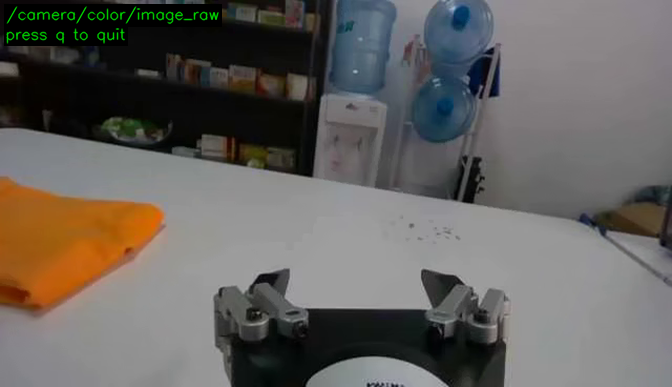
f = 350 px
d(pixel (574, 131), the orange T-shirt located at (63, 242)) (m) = 2.10
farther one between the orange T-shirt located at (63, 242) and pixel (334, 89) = pixel (334, 89)
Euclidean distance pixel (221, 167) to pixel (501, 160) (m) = 1.63
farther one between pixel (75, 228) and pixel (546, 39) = pixel (546, 39)
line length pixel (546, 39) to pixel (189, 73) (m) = 1.79
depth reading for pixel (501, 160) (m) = 1.87
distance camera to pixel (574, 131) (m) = 1.77
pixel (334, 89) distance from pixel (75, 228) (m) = 1.46
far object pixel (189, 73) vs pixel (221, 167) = pixel (189, 73)
